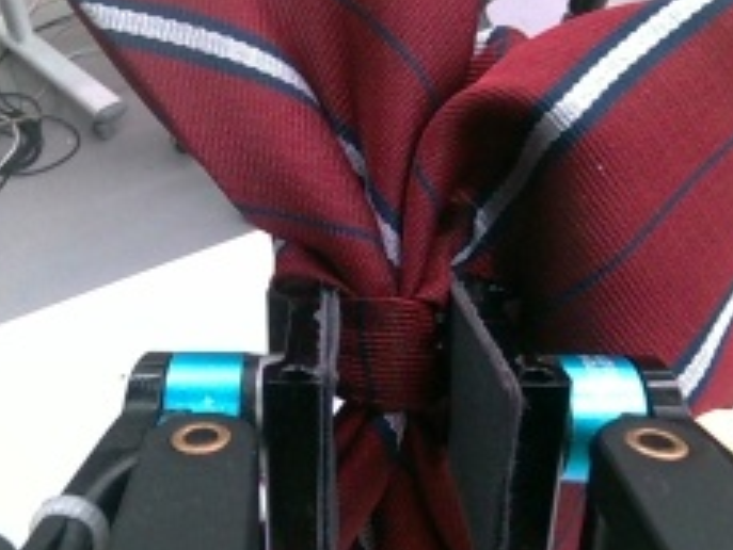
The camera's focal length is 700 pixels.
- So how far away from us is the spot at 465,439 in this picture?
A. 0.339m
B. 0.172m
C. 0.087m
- C. 0.087m
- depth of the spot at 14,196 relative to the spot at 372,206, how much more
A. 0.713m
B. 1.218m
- B. 1.218m
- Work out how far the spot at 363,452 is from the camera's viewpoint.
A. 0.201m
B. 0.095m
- B. 0.095m
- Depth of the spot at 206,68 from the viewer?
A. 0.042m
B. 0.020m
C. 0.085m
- C. 0.085m
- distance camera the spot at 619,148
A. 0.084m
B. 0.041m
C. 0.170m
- A. 0.084m
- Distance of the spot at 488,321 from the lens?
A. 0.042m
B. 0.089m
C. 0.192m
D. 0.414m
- B. 0.089m
